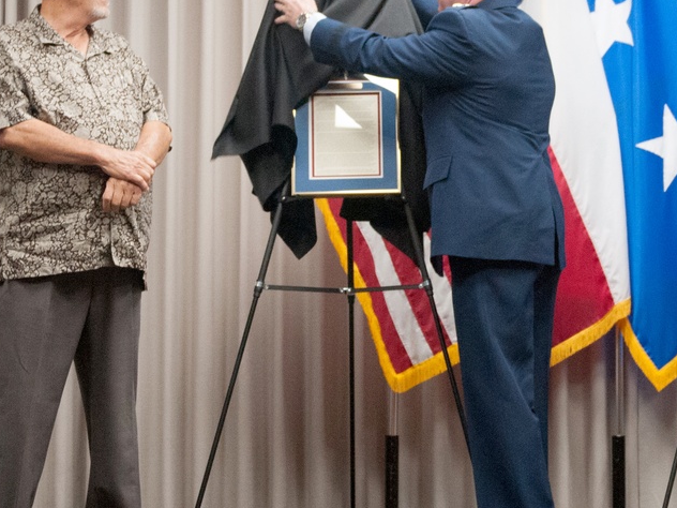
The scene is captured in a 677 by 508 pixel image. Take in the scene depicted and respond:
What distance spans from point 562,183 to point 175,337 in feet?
4.50

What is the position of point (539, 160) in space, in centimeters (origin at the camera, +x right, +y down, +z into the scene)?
(50, -23, 283)

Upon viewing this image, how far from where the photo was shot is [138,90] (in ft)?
10.1

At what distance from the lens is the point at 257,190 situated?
10.2 feet

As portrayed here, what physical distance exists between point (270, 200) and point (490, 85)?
2.30ft

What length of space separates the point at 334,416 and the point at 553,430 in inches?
27.9

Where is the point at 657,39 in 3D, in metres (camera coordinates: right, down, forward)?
(1.01, -0.68, 3.60)

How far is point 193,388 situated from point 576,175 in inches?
56.2

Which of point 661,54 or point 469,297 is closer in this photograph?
point 469,297

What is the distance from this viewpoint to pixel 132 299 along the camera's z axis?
296cm

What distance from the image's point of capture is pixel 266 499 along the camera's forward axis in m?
3.76

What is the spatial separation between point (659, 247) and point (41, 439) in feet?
6.24

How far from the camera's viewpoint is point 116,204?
2.84 meters

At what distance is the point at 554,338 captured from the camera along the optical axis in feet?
11.6

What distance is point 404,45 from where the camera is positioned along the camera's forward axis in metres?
2.76

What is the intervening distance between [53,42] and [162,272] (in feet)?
3.69

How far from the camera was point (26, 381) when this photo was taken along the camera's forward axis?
9.20 ft

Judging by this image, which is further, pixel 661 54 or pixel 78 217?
pixel 661 54

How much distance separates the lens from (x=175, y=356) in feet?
12.6

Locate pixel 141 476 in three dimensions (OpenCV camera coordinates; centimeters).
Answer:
(-64, 73, 382)
